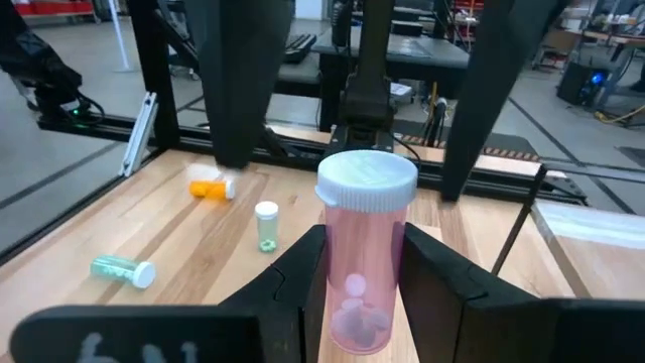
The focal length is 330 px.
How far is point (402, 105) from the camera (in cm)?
354.7
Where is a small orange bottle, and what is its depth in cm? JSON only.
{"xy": [218, 191], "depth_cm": 48.7}
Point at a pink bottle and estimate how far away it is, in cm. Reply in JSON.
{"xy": [366, 188], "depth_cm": 7.8}
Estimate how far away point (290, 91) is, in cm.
93.2
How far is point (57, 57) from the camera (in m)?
0.598
